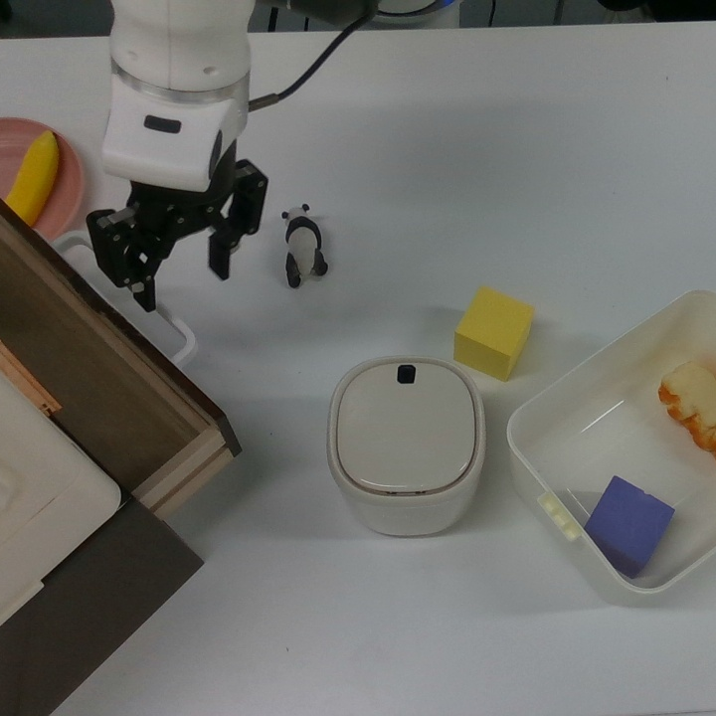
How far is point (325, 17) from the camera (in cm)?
61.6
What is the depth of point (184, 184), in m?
0.548
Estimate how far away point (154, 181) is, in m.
0.546
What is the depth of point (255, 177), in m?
0.700
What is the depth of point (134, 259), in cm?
68.7
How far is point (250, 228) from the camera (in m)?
0.733
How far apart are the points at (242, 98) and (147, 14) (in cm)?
8.7
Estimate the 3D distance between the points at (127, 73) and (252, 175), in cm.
16.0
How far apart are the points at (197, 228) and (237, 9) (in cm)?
20.7
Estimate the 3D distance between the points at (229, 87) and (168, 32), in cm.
5.6
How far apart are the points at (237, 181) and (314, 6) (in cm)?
15.7
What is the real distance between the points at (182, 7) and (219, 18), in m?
0.022
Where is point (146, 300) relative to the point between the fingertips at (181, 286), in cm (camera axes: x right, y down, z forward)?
-1.6, 1.4, -3.5
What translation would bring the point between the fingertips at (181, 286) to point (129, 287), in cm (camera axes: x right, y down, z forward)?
-2.9, 0.4, -3.8
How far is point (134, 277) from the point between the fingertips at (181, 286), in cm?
6.2
